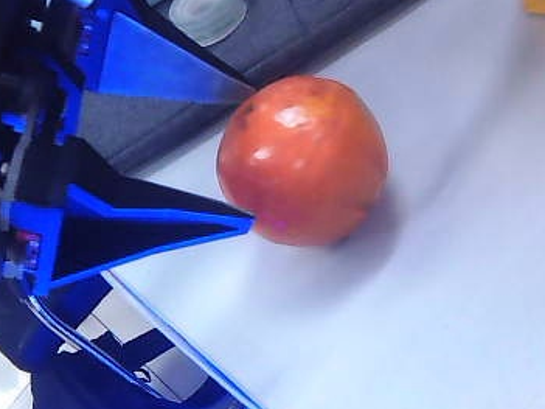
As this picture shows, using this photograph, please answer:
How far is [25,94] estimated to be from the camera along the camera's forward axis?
25.7 centimetres

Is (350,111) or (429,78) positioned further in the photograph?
(429,78)

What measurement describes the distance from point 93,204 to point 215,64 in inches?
4.25

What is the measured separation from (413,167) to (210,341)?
0.133m

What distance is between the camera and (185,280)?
386mm

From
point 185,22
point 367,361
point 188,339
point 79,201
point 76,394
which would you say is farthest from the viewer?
point 76,394

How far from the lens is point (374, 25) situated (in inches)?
16.81

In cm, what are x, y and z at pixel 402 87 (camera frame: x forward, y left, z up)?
(38.7, -7.0, 6.2)

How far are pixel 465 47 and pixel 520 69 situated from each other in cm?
3.8

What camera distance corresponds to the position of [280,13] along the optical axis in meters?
0.441

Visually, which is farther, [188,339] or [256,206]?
[188,339]

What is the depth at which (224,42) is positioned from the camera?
17.90 inches

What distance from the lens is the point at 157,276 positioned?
0.399 meters

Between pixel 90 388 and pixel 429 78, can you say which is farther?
pixel 90 388

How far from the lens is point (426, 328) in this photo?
0.297m

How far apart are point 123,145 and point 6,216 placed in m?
0.225

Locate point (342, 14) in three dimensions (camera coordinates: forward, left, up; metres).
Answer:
(0.416, -0.040, 0.107)

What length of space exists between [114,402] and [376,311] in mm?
789

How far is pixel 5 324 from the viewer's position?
0.923 meters

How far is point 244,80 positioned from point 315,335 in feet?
0.400

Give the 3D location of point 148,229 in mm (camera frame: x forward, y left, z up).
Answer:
(271, 48, -10)

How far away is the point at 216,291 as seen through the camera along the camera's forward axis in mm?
370

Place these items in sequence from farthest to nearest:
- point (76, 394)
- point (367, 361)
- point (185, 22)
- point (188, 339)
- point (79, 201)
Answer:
point (76, 394) → point (185, 22) → point (188, 339) → point (367, 361) → point (79, 201)
